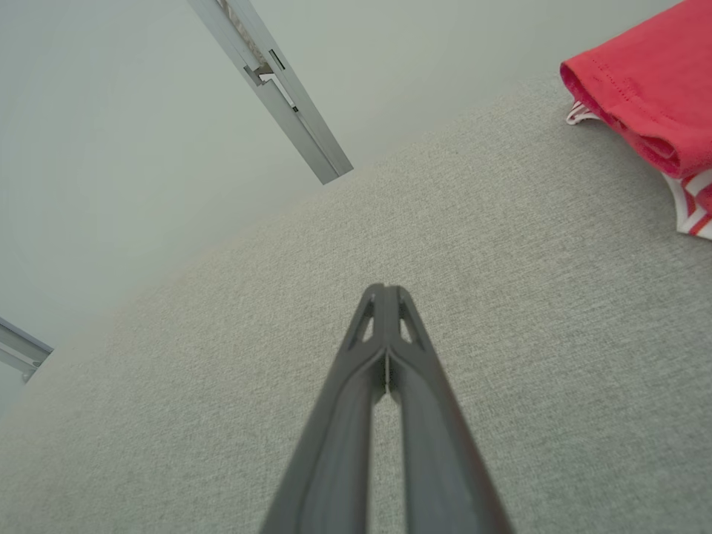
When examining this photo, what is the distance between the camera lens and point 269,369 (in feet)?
0.818

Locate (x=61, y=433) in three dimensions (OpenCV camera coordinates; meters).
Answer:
(-0.282, 0.160, 0.356)

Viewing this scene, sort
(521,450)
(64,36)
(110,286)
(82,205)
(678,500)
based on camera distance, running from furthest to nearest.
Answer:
(110,286), (82,205), (64,36), (521,450), (678,500)

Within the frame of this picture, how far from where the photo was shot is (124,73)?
2.090 feet

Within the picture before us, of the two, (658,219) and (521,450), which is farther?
(658,219)

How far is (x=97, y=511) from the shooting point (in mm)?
255

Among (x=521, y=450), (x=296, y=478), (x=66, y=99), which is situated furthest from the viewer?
(x=66, y=99)

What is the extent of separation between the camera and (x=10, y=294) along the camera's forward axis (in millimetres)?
960

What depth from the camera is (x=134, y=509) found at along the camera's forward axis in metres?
0.237

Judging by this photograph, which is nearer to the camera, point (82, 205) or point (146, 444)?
point (146, 444)

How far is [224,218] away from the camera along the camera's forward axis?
0.818m

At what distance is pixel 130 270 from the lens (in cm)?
91.0

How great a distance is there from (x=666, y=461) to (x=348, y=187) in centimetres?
33.3

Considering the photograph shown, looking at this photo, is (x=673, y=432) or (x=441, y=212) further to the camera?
(x=441, y=212)

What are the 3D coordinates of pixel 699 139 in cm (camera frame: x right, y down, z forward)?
(13.7, -5.1, 13.6)

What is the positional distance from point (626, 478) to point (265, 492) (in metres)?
0.164

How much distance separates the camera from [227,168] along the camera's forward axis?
74.6 centimetres

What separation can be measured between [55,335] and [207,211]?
26.28 inches

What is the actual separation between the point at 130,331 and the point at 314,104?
47.8 cm

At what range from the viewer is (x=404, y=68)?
62.7 cm

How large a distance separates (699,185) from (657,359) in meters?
0.082

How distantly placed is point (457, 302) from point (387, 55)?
56.0cm

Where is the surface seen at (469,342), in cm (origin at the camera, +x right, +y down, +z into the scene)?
(5.8, 3.8, 18.4)
